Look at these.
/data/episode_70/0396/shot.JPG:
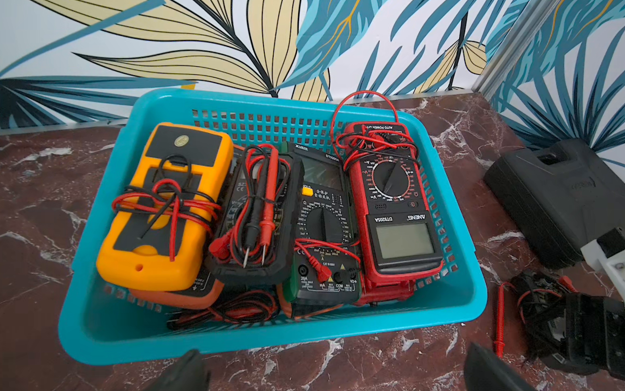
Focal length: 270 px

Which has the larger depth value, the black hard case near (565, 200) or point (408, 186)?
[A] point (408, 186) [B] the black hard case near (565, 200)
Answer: B
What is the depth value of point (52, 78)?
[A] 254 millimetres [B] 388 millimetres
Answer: B
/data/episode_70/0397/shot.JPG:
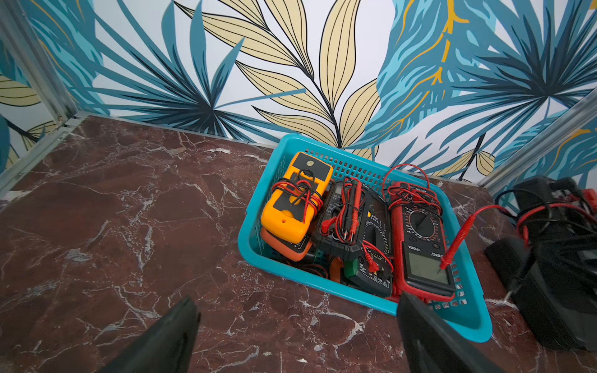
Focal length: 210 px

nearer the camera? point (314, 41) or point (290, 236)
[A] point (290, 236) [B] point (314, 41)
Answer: A
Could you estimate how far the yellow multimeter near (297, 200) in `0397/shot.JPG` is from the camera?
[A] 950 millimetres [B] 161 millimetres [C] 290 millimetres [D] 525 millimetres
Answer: C
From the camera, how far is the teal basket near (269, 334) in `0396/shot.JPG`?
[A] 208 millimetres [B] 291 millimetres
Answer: A
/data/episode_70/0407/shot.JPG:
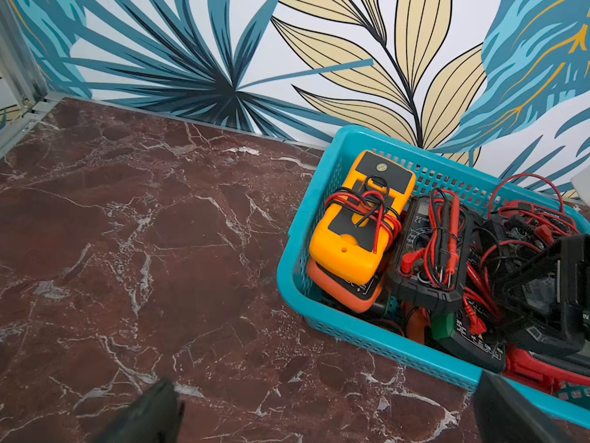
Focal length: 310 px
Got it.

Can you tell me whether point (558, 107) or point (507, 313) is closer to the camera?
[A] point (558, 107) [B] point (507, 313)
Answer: B
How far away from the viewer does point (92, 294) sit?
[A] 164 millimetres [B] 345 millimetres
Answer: B
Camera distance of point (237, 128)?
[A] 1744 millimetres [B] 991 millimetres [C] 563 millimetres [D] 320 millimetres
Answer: C
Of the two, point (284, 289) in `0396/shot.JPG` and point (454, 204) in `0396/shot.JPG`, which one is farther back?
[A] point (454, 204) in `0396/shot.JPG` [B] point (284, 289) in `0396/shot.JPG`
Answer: A
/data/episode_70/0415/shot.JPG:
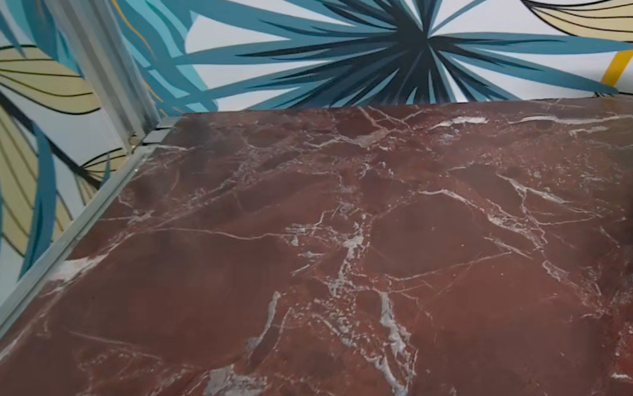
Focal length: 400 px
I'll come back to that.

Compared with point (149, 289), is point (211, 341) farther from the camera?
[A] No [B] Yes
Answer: A
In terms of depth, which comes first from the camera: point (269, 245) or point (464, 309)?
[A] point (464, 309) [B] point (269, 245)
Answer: A
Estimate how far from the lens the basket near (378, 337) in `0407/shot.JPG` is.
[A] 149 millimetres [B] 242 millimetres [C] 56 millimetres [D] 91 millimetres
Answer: B
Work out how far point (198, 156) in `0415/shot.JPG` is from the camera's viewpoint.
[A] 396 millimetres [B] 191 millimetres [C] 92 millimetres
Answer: A
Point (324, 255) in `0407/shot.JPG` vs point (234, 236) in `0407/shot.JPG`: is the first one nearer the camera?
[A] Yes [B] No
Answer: A
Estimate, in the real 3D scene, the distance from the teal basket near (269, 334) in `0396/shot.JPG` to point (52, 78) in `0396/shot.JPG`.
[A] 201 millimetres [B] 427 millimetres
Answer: B
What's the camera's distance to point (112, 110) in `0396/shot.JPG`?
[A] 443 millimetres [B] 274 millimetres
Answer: A
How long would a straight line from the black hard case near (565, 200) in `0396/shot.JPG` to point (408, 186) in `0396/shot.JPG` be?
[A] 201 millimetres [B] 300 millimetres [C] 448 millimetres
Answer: B
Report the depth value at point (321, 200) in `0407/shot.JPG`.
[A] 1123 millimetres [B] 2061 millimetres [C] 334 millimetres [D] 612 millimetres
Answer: C
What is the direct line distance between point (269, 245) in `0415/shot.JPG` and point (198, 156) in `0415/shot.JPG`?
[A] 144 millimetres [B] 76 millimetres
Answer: A
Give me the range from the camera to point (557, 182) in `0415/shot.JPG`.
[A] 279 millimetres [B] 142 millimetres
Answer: A
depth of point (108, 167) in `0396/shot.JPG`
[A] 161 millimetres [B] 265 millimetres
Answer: B
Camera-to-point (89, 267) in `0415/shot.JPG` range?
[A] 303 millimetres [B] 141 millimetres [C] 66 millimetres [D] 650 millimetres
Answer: A
